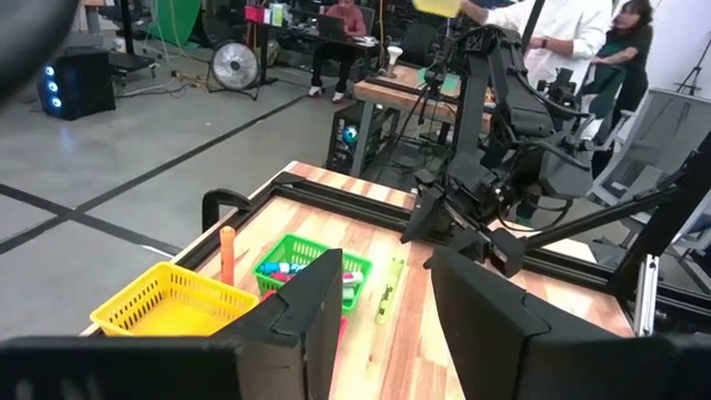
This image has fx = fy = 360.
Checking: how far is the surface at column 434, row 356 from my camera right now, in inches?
It's about 19.8 in away.
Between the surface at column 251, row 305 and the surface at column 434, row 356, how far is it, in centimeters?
Roughly 26.1 cm.
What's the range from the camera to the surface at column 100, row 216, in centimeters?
The depth is 193.6 cm.
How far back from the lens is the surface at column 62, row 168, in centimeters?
Depth: 226.6 cm.
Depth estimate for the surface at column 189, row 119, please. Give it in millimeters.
I'd say 3281 mm.
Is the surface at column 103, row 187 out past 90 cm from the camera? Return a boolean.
true
